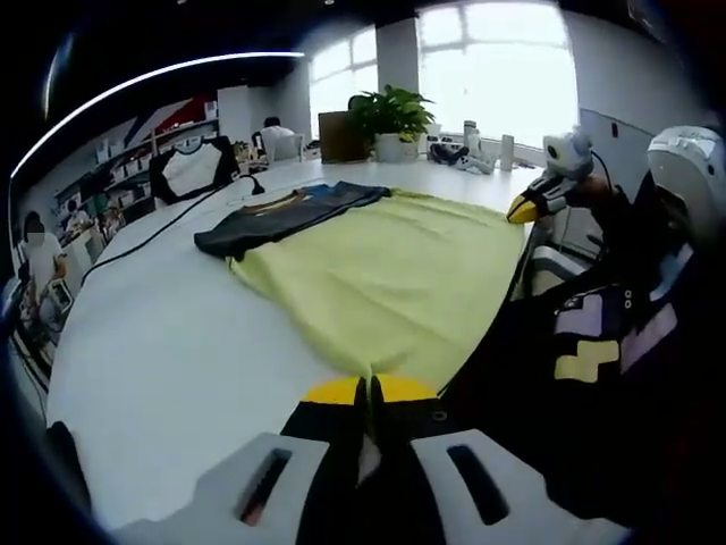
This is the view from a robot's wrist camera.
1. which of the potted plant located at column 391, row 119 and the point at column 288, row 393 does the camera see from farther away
The potted plant located at column 391, row 119 sits farther back.
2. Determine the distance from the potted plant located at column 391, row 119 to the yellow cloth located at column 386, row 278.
Looks like 933 millimeters.
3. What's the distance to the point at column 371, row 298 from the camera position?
Around 180 millimeters.
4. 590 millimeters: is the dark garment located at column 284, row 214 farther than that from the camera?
Nope
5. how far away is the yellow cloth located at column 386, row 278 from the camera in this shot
The depth is 202 millimeters.
